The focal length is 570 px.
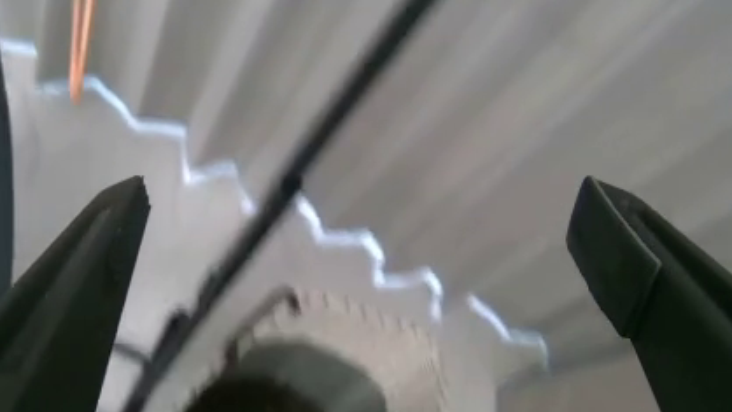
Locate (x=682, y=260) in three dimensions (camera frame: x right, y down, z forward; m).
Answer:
(0.088, 0.015, 0.167)

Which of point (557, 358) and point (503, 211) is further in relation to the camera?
point (557, 358)

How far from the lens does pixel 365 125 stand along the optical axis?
1.27m

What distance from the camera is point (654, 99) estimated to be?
1089mm

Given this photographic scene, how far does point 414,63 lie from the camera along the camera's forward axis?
3.751 feet

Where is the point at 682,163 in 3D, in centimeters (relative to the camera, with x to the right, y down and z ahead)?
(62.5, -8.4, 118.0)

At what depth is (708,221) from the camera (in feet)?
4.12

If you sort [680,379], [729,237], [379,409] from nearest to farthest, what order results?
[680,379] → [379,409] → [729,237]

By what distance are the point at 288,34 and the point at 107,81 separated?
1.767 feet

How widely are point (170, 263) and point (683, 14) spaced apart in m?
1.09

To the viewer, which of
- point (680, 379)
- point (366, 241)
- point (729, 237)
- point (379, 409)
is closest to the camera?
point (680, 379)

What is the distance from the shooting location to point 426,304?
158.2cm

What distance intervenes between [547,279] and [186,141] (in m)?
0.98

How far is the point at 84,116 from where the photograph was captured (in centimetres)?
131.9

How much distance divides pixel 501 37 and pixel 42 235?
98.7cm

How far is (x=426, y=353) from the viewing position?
0.96 metres

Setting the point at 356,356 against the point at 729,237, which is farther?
the point at 729,237

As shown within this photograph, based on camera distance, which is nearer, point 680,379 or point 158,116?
point 680,379

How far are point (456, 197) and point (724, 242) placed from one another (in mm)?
571

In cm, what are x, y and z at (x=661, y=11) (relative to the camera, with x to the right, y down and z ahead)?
(48.1, -32.0, 97.1)

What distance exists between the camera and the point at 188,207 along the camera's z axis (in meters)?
1.34

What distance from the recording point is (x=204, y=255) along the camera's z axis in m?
1.30

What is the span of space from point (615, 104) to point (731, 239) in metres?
0.43
